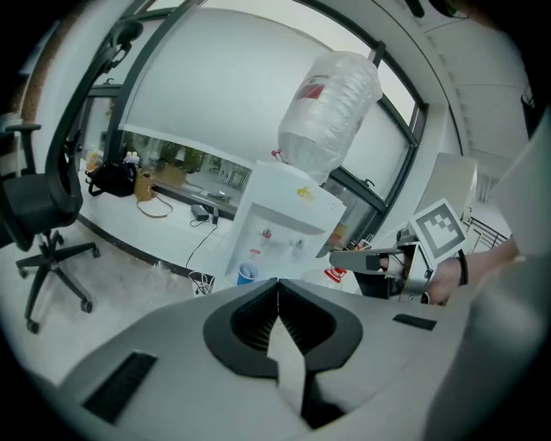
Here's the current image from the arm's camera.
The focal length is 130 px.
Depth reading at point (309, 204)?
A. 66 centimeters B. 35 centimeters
B
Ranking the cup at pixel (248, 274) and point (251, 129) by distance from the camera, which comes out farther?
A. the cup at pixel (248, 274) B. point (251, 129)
B
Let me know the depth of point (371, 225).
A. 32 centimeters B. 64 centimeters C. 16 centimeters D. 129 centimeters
D
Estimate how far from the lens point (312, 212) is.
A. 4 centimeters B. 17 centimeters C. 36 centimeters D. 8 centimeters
C
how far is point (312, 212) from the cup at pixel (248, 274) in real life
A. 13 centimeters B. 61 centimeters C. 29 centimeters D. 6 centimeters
C
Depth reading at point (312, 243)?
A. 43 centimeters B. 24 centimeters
A
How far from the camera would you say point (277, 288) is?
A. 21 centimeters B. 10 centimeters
B
